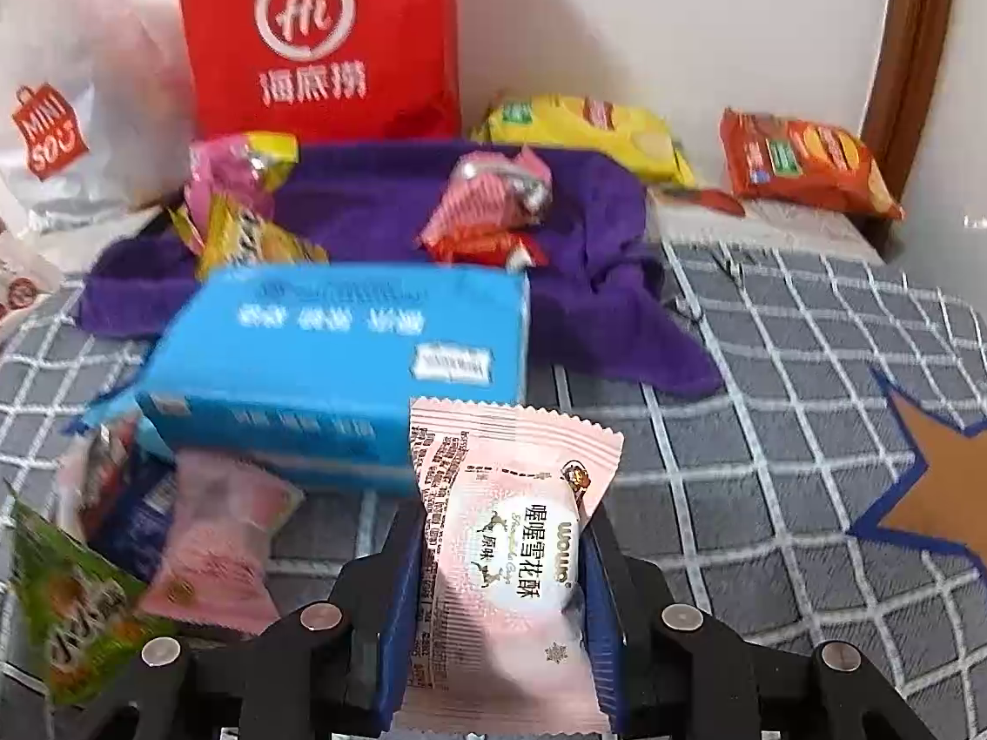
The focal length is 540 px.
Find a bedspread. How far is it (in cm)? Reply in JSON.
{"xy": [740, 487], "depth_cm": 21.5}
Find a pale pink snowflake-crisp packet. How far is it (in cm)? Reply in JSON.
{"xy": [513, 484], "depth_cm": 10.9}
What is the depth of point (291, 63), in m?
0.357
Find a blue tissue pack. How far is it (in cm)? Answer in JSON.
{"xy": [299, 370], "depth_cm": 18.4}
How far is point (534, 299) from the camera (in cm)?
24.8
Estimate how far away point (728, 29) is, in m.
0.426
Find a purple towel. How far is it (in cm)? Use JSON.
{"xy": [362, 201], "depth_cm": 38.8}
